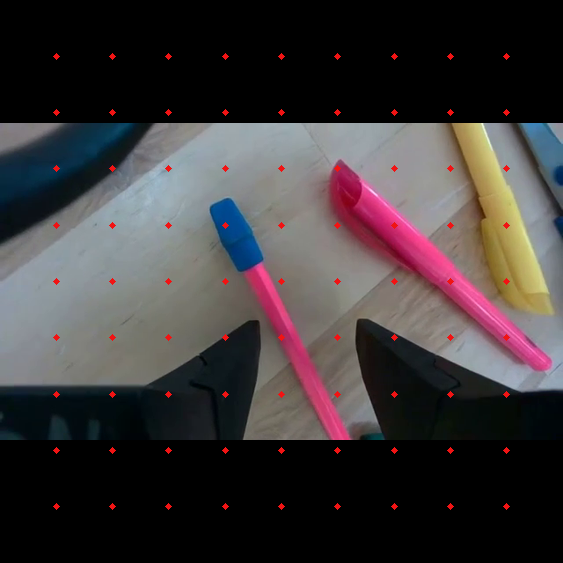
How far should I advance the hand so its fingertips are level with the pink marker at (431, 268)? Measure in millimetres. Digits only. 14
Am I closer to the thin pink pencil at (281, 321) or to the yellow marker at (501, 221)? thin pink pencil
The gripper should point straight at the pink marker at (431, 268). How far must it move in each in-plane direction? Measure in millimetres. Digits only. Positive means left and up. -50, 22
